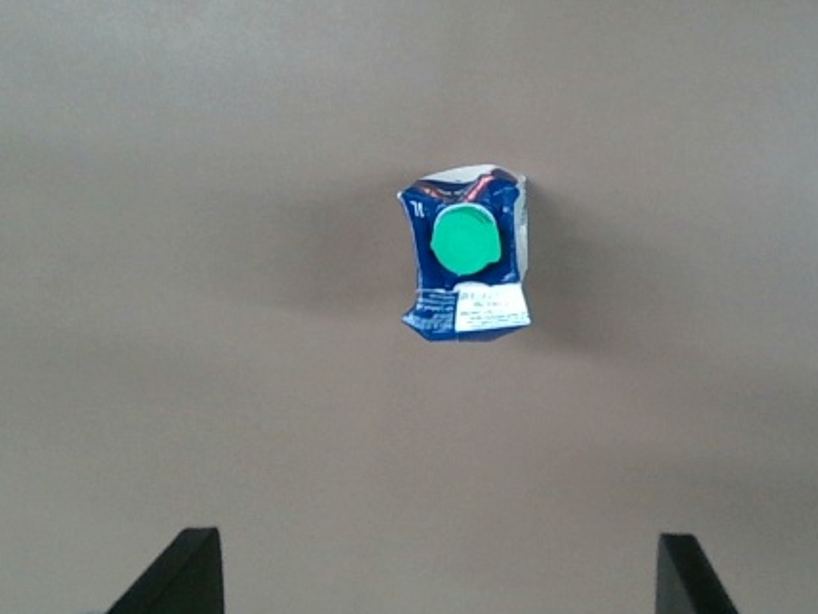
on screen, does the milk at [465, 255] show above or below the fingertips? In the photo, the milk at [465, 255] is above the fingertips.
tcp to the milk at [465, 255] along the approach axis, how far Estimated 19.8 centimetres.
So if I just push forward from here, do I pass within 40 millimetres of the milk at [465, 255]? No
